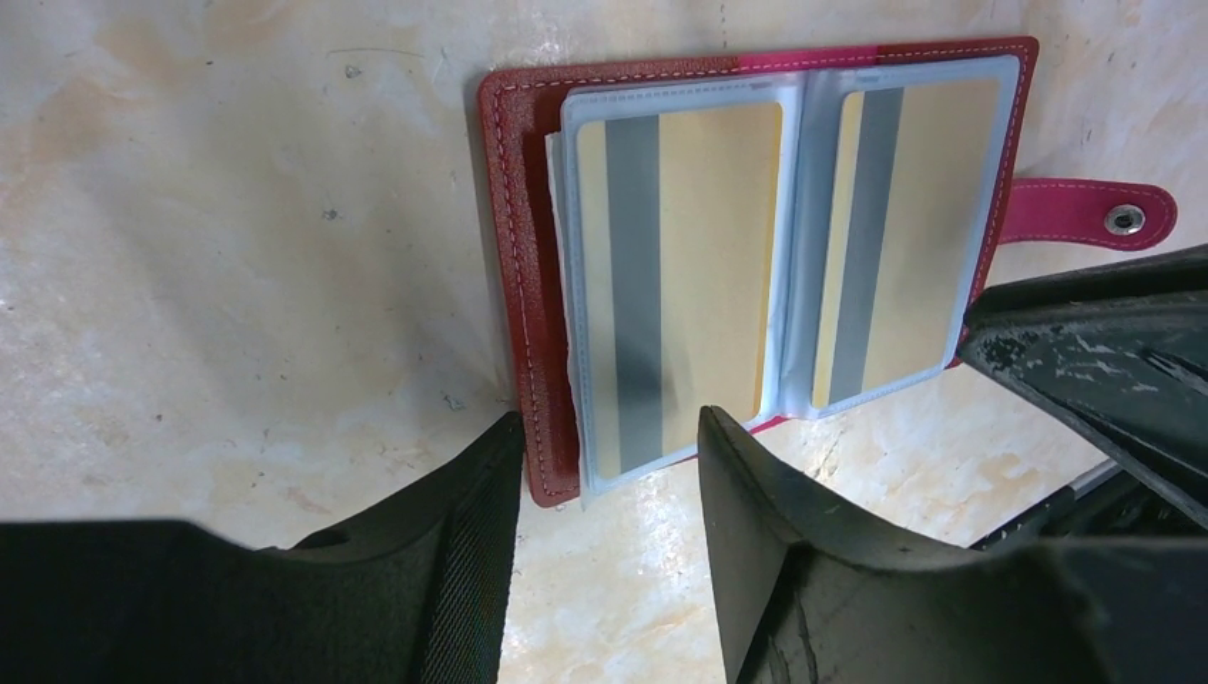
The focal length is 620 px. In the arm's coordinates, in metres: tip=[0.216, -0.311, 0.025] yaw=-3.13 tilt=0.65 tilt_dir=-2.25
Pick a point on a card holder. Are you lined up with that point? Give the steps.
Card holder: at (522, 93)
Going straight down, the gripper lands at: (613, 420)
Offset right in the picture ≈ -0.017 m
Offset up in the picture ≈ 0.074 m
Picture right, in the arm's axes = (cos(yaw), sin(yaw)) = (cos(-3.13), sin(-3.13)) = (-1.000, -0.012)
Picture up, in the arm's axes = (-sin(yaw), cos(yaw)) = (0.012, -1.000)
Move = offset right × picture right + offset up × picture up = -0.017 × (-1.000, -0.012) + 0.074 × (0.012, -1.000) = (0.018, -0.074) m
Target = tip + move = (0.216, -0.311) + (0.018, -0.074) = (0.234, -0.385) m
Distance to move = √(0.018² + (-0.074)²) = 0.076 m
Lined up (within 0.02 m)? 0.076 ≥ 0.02, so no
